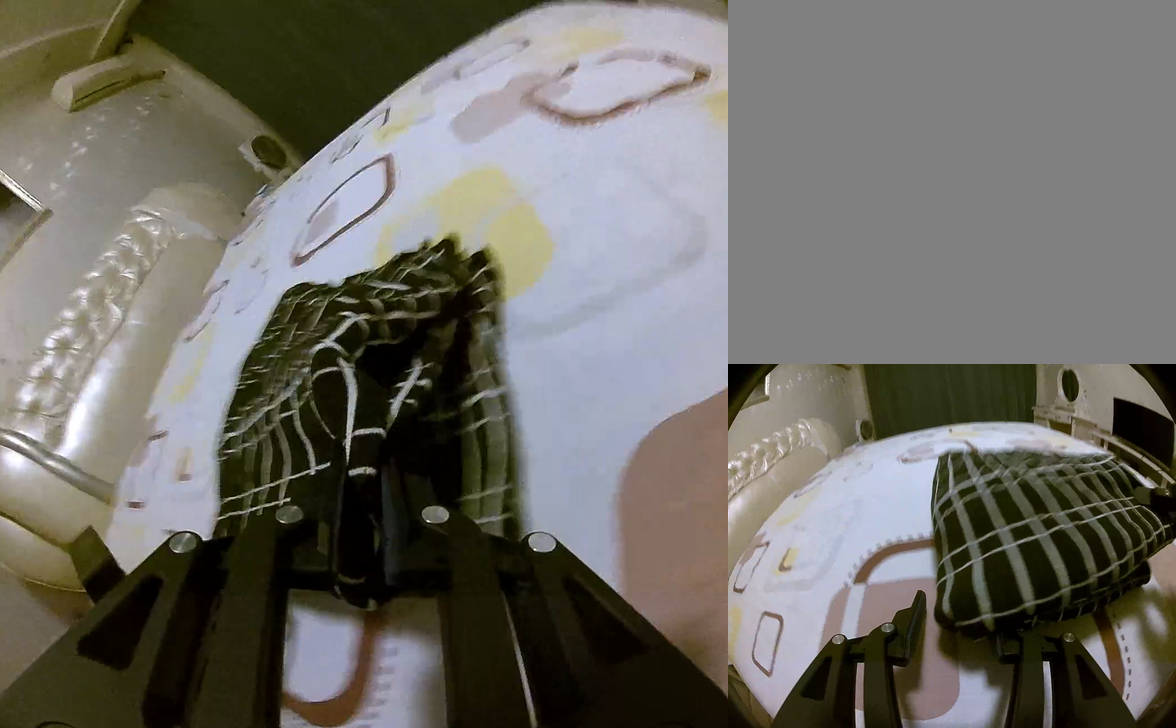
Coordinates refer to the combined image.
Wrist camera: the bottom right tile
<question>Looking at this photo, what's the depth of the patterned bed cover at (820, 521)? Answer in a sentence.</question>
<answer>The distance between the lens and the patterned bed cover at (820, 521) is 28.3 centimetres.</answer>
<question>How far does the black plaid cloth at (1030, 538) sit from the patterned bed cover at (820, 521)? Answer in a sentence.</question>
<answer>The patterned bed cover at (820, 521) and the black plaid cloth at (1030, 538) are 38.5 centimetres apart.</answer>
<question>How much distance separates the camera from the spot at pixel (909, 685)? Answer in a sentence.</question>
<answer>The depth at the spot at pixel (909, 685) is 8.8 centimetres.</answer>
